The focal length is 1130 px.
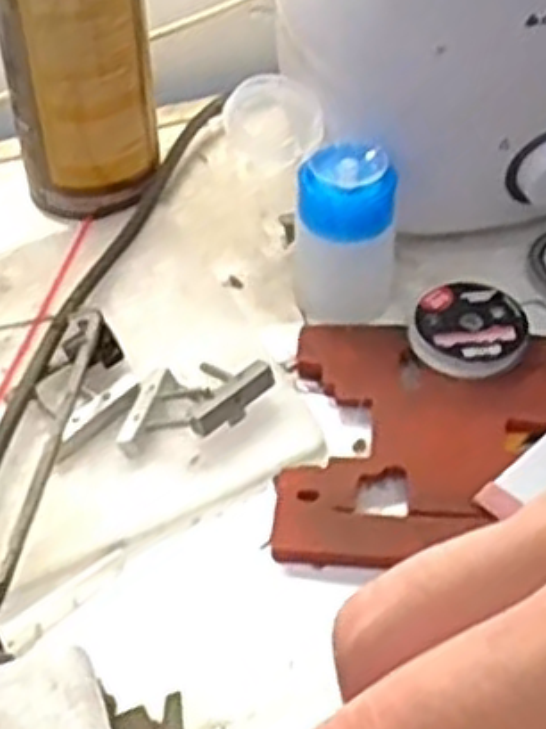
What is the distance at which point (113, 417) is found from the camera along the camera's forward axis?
44.8 cm

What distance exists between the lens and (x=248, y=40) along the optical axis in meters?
0.597

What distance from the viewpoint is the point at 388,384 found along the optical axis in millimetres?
458

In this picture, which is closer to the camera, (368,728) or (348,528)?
(368,728)

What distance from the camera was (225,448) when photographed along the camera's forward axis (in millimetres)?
447

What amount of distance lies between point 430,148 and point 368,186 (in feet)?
0.103

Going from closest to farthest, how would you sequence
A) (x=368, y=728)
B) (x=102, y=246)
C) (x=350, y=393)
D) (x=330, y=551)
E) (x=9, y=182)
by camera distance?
(x=368, y=728) < (x=330, y=551) < (x=350, y=393) < (x=102, y=246) < (x=9, y=182)

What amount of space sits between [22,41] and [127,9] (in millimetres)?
46

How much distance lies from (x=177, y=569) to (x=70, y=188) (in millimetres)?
194

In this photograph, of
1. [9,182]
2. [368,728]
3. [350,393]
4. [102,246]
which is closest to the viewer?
[368,728]

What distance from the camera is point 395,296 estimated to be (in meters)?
0.502

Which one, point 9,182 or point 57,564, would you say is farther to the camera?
point 9,182

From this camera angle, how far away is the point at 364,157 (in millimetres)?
450

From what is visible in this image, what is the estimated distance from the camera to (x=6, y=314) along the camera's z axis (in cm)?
48.7

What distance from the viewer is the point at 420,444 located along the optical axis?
439 millimetres

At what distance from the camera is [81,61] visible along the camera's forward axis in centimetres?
47.9

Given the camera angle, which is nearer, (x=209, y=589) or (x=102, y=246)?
(x=209, y=589)

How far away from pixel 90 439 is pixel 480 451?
0.149m

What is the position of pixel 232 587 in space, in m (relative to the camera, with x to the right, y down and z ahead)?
(-0.014, 0.078, 0.417)

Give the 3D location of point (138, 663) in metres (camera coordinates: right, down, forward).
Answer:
(-0.045, 0.100, 0.401)

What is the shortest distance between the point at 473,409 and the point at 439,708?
309mm

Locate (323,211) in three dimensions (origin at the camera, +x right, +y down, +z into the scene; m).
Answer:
(0.021, -0.062, 0.457)

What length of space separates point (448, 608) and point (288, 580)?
0.845 ft
